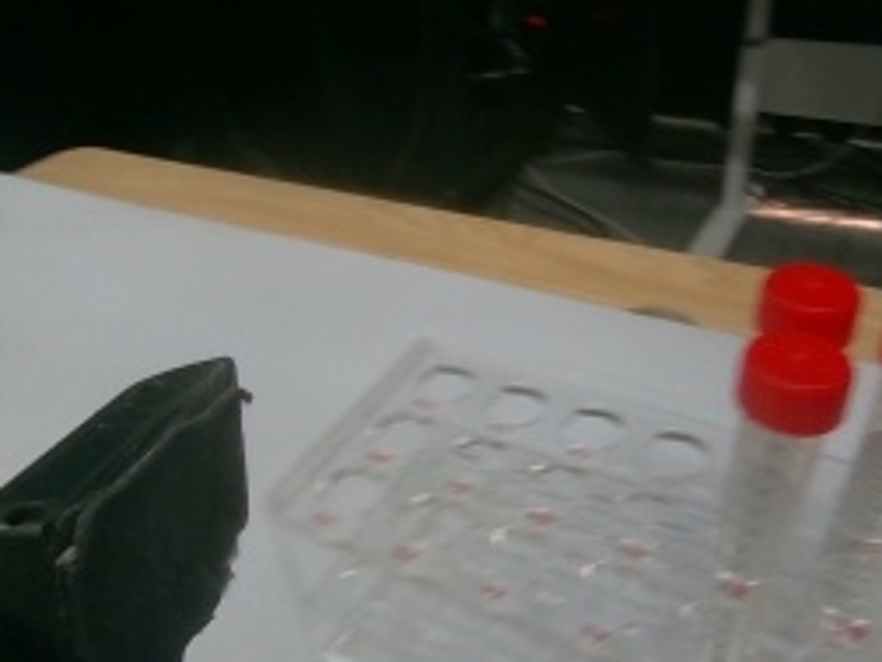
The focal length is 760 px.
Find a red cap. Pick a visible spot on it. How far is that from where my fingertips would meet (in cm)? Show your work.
Where the fingertips would meet: at (552, 400), depth ≈ 11.2 cm
Red cap: at (796, 366), depth ≈ 14.1 cm
Ahead = object depth - fingertip depth = 14.1 - 11.2 = 2.9 cm
Right of the fingertips ≈ 4.8 cm
Down from the fingertips ≈ -0.5 cm
Distance = sqrt(ahead^2 + right^2 + down^2) = sqrt(2.9^2 + 4.8^2 + (-0.5)^2) = 5.6 cm
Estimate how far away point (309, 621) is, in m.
0.249
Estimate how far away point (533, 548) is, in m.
0.184
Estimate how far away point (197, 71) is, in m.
1.531
